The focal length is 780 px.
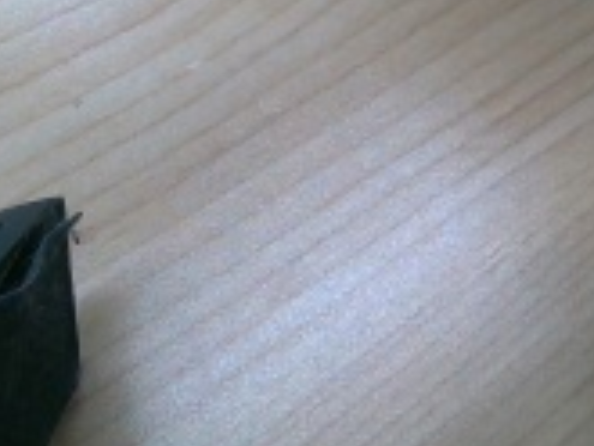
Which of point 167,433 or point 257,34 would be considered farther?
point 257,34

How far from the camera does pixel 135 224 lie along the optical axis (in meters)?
0.11

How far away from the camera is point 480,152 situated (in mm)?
119

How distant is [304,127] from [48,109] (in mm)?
40

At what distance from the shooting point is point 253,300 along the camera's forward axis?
0.11 meters

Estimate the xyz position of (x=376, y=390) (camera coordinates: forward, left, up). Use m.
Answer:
(0.102, -0.010, -0.022)

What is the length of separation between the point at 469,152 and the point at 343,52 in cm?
2.7

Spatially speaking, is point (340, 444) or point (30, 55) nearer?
point (340, 444)

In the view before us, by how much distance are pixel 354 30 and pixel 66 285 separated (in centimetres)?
6.8

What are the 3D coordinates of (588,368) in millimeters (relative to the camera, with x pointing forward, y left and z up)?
(103, -39, -19)

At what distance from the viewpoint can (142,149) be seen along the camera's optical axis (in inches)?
4.67

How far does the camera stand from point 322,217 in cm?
11.4

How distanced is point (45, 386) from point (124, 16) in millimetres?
72

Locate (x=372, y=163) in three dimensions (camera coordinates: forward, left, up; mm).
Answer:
(118, -11, 9)

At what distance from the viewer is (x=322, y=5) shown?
132mm

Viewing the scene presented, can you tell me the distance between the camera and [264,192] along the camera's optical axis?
0.379 ft

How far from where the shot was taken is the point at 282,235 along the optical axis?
0.11 m

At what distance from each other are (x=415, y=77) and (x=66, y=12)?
5.9cm

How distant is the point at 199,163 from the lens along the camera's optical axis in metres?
0.12
